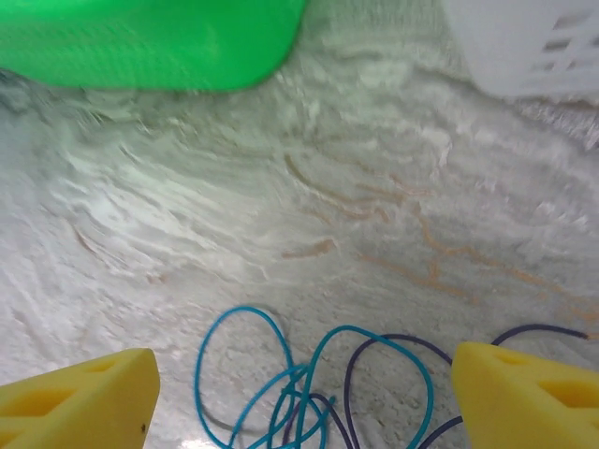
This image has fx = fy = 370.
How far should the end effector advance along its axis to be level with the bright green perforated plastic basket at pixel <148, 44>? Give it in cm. 9.3 centimeters
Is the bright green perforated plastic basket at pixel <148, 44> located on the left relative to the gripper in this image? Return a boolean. True
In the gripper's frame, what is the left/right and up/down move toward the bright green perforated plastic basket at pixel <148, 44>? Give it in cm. Left 6.2 centimeters; up 7.5 centimeters
